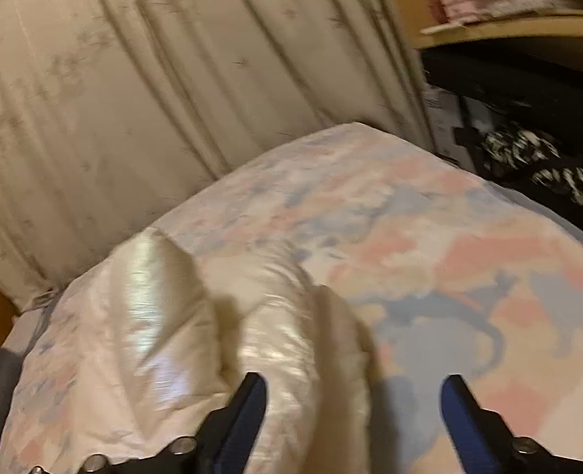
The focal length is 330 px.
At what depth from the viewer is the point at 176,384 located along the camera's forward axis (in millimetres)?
204

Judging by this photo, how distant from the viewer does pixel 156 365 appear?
214 millimetres

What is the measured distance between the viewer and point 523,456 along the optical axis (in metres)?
0.048

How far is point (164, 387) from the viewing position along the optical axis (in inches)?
8.03

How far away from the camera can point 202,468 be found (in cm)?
6.0

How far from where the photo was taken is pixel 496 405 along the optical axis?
7.60 inches
